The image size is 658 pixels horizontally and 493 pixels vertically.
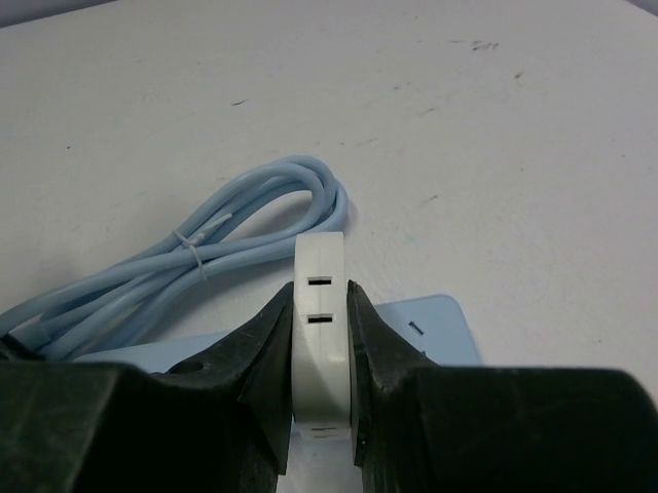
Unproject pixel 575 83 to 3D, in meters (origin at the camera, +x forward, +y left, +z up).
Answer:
(0.286, -0.170, 0.115)

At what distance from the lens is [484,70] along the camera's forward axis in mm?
295

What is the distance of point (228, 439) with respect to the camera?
0.208ft

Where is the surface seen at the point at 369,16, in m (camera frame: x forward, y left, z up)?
(0.335, -0.027, 0.190)

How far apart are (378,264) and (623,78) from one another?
240 millimetres

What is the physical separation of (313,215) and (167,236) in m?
0.082

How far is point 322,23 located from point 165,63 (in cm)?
13.0

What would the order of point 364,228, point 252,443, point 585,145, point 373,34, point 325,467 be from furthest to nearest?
point 373,34
point 585,145
point 364,228
point 325,467
point 252,443

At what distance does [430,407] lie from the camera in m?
0.034

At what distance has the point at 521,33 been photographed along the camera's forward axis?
1.050 feet

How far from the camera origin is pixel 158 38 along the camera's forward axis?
1.056 feet

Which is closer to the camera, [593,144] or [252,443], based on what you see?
[252,443]

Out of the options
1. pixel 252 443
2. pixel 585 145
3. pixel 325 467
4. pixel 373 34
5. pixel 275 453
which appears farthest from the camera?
pixel 373 34

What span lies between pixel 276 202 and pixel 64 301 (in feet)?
0.372

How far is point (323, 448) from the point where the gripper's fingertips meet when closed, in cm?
6.7

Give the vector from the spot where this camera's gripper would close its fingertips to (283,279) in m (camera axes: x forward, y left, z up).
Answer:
(0.056, 0.022, 0.000)

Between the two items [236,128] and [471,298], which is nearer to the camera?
[471,298]

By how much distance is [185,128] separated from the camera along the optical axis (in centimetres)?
26.6

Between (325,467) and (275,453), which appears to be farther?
(325,467)

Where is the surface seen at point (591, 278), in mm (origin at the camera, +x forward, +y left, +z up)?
(199, -127, -17)

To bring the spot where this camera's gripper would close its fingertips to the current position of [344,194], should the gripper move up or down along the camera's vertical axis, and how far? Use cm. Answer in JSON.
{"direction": "up", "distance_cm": 4.6}

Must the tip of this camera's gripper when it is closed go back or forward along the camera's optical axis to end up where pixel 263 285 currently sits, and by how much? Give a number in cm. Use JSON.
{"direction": "forward", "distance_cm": 5.5}

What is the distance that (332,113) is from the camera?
0.272 metres

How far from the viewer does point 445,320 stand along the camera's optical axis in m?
0.166

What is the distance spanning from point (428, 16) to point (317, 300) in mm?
312

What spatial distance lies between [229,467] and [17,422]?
4.4cm

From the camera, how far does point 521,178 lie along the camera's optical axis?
23.9 centimetres
